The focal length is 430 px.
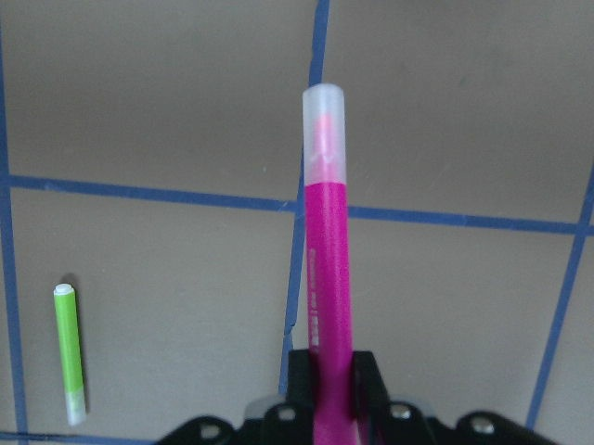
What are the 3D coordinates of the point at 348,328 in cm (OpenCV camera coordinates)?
(1.7, 3.6, 14.8)

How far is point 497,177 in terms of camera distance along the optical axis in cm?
35.3

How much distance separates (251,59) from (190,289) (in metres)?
0.194

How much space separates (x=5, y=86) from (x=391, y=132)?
29.9cm

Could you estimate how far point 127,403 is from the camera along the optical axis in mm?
394

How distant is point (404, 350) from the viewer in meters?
0.388

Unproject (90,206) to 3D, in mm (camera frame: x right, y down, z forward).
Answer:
(-169, -13, 349)

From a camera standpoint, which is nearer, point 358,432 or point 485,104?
point 358,432

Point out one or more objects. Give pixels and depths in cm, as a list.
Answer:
- pink pen (324, 240): 14.9 cm

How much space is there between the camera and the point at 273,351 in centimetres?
38.5

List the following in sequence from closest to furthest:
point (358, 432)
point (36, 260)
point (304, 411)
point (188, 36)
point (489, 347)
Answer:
point (304, 411) < point (358, 432) < point (188, 36) < point (36, 260) < point (489, 347)

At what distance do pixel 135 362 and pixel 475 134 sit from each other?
0.349 m

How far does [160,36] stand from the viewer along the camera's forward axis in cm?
32.1

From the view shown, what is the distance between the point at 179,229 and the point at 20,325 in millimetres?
166

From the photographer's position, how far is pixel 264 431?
10.7 cm

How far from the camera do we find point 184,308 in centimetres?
37.2

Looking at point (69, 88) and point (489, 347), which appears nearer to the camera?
point (69, 88)

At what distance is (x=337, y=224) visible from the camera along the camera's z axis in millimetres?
150
